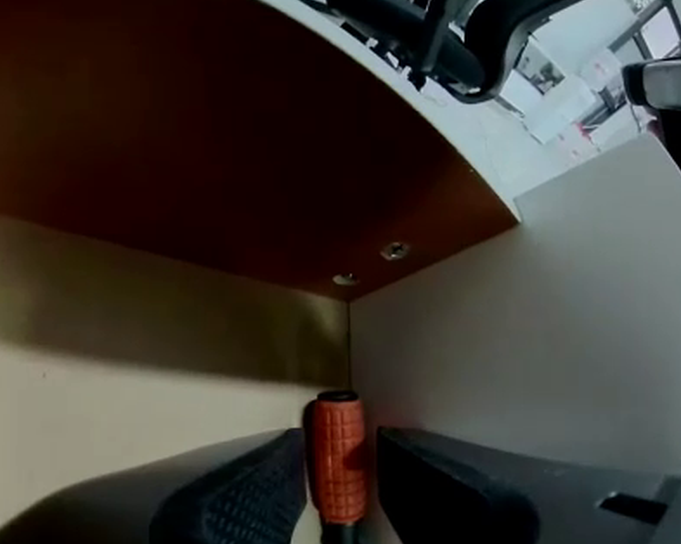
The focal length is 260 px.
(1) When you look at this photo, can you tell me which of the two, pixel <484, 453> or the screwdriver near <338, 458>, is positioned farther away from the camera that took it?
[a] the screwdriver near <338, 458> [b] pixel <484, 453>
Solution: [a]
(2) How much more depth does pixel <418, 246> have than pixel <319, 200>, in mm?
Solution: 22 millimetres
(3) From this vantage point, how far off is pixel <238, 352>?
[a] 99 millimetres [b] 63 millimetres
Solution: [a]
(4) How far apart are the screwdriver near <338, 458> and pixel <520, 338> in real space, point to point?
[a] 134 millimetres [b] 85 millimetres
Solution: [b]
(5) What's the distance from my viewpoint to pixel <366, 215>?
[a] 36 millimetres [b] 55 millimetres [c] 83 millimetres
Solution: [c]
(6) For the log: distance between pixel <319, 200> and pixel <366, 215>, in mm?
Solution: 16 millimetres
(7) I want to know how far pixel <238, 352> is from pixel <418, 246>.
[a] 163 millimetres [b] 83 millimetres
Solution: [b]
